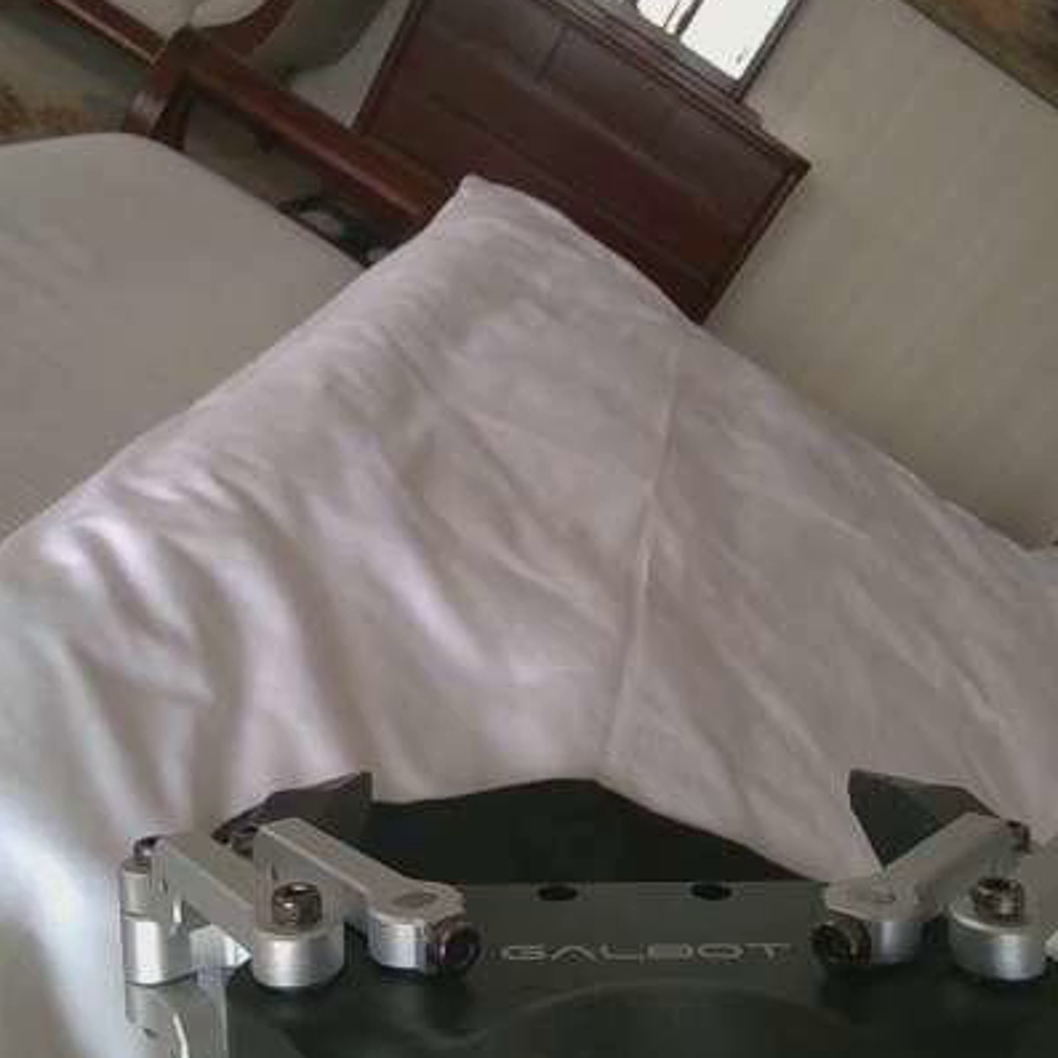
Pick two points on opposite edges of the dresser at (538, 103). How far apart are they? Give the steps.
True span: about 112.6 cm
Opposite edges: (403, 24), (759, 233)
Apparent span = sqrt((759 - 403)^2 + (233 - 24)^2) = 413 px
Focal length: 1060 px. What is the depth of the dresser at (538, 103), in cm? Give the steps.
Distance from the camera = focal length * true span / apparent span = 1060 * 112.6 / 413 = 289.0 cm
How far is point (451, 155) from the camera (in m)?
2.960
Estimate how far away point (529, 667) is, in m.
0.595
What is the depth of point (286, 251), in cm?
143.2
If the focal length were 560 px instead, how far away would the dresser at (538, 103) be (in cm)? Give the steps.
Distance from the camera = focal length * true span / apparent span = 560 * 112.6 / 413 = 152.7 cm
